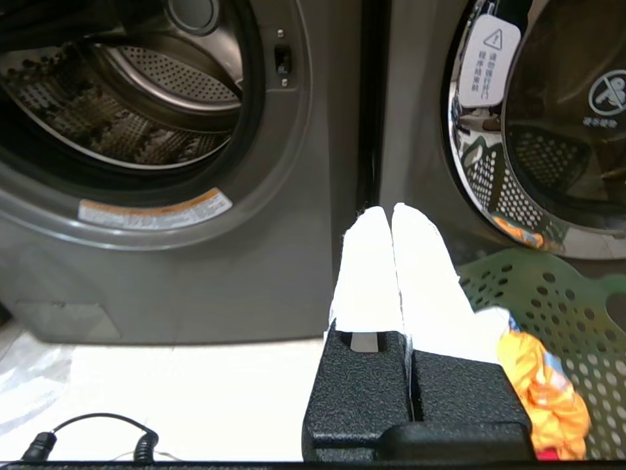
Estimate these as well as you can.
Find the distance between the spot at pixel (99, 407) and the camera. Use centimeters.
79.0 cm
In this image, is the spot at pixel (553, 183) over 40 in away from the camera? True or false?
false
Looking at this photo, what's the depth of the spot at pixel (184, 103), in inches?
41.1 in
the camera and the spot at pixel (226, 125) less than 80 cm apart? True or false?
false
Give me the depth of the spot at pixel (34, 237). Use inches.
26.6 in
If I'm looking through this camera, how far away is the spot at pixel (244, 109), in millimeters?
559 mm
